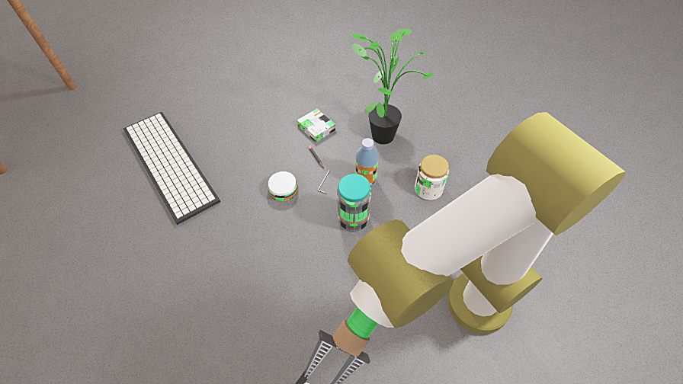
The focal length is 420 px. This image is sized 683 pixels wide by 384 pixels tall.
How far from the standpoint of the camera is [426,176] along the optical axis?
1.109 m

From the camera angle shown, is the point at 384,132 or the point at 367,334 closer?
the point at 367,334

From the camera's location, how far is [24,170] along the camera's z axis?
1.266 m

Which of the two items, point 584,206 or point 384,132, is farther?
point 384,132

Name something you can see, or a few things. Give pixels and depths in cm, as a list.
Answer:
- jar (431,177): 109.8 cm
- keyboard (171,168): 124.5 cm
- bottle (367,161): 111.4 cm
- box (316,125): 131.9 cm

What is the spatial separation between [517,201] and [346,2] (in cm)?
149.3

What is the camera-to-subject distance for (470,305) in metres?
0.947

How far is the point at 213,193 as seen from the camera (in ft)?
3.897

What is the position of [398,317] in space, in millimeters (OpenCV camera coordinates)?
(78, 172, 577)

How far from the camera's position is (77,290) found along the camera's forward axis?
1.040 m

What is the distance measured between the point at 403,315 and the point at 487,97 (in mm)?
1050

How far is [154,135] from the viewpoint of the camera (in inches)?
51.92

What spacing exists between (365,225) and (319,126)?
0.378 m

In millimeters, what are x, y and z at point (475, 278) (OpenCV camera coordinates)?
(269, 174, 847)

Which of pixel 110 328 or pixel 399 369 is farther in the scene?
pixel 110 328

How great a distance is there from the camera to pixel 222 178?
123.7cm

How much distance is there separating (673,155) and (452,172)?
2.205ft

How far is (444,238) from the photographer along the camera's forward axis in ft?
1.862
